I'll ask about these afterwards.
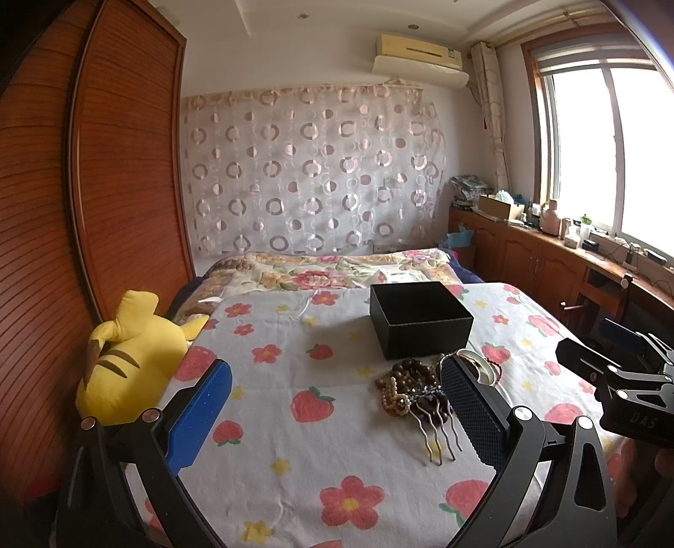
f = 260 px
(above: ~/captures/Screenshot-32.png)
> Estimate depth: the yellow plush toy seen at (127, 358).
1.4 ft.
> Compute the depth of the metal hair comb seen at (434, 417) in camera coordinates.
0.8 ft, roughly.
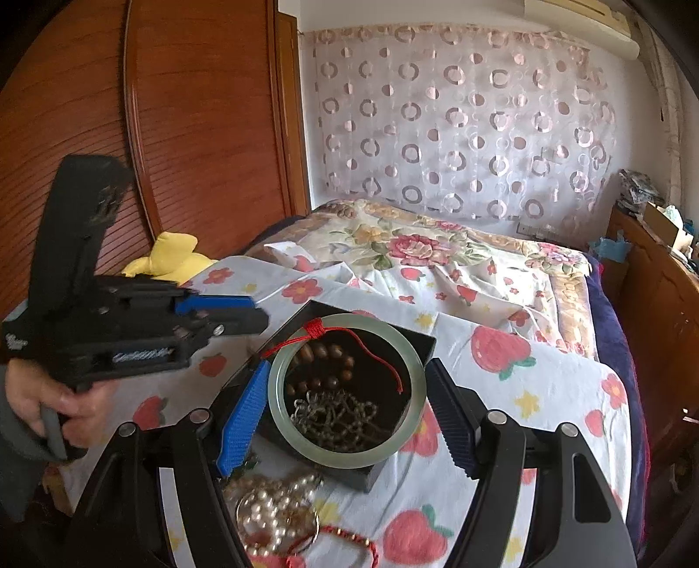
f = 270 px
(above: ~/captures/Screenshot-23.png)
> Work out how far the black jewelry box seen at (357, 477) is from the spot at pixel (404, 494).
Straight line: 0.2 ft.
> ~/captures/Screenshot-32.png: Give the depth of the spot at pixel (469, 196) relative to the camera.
Roughly 6.4 ft.
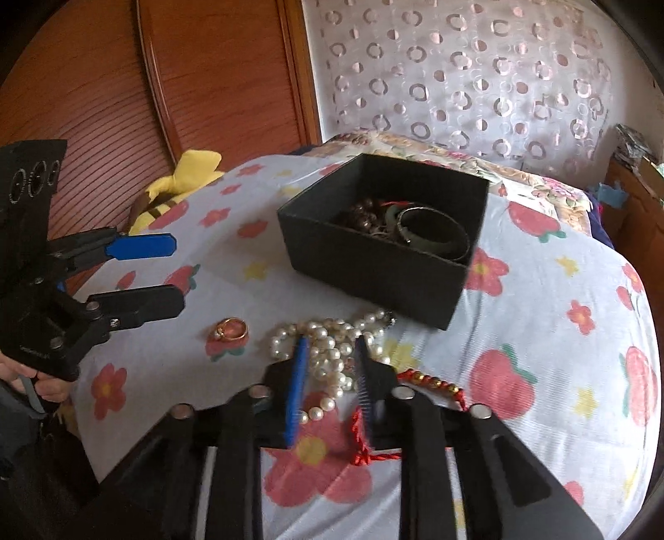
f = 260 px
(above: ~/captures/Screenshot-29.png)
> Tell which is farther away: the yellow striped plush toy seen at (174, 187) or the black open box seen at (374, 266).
It's the yellow striped plush toy.
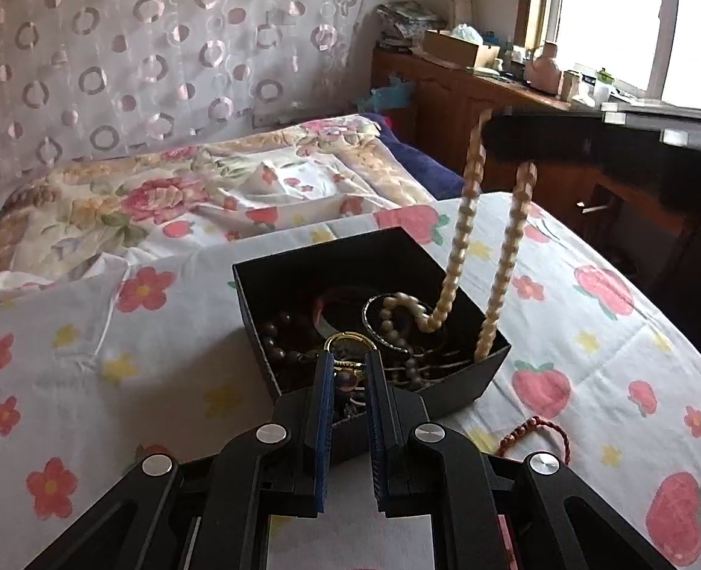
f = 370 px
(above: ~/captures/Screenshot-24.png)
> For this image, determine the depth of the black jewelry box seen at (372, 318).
Approximately 0.8 ft.
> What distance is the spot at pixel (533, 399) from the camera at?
Looks like 0.8 ft.
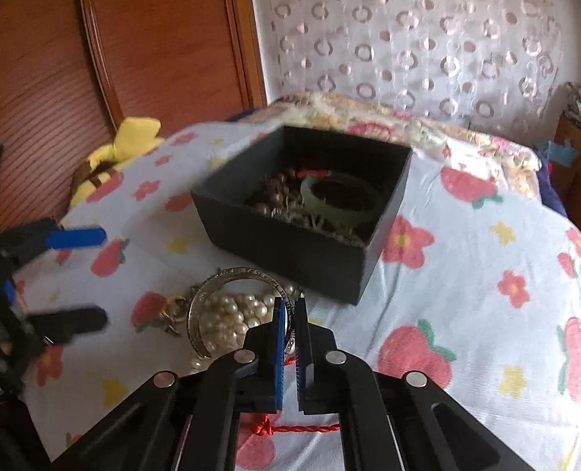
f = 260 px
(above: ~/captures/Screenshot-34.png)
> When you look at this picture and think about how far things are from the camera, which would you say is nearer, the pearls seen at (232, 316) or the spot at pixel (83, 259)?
Pretty sure it's the pearls seen at (232, 316).
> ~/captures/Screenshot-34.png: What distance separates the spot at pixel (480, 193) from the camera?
Looks like 0.7 ft.
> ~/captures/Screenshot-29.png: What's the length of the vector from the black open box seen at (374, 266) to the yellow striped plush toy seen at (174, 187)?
~2.2 ft
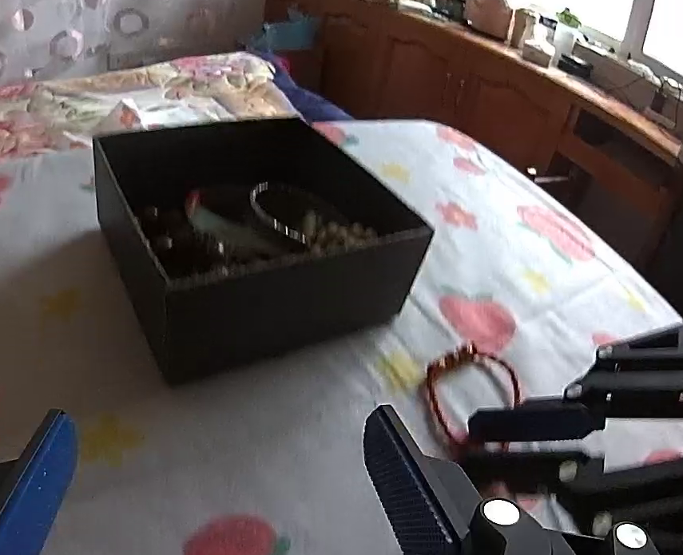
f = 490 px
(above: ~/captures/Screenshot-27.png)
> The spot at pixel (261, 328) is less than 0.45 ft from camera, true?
No
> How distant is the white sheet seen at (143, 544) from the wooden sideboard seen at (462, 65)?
Roughly 5.1 ft.
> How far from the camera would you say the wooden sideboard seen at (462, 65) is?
The wooden sideboard seen at (462, 65) sits about 4.6 ft away.
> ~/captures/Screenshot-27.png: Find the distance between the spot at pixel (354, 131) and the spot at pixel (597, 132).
roughly 3.6 ft
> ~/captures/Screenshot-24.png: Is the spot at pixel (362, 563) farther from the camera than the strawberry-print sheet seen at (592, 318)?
No
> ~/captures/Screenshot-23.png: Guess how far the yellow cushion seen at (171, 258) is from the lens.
About 2.0 ft.
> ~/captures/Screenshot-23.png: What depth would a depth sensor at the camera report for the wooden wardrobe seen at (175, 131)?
2.1 ft.
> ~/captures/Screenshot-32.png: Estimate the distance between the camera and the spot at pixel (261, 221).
I'd say 6.8 ft.
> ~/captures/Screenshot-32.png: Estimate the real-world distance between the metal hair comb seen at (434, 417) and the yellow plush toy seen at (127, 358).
About 2.0 ft.
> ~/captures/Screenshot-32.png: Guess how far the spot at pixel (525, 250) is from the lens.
About 4.4 ft.
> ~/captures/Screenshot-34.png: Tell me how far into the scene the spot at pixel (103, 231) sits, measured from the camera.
That's 0.6 ft.
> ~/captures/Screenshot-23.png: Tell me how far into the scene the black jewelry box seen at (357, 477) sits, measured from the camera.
I'd say 0.4 ft.
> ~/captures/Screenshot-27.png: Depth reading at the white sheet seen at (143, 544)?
The white sheet seen at (143, 544) sits about 0.4 ft away.
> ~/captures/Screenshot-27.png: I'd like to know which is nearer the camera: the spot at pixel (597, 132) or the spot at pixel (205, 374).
Pretty sure it's the spot at pixel (205, 374).
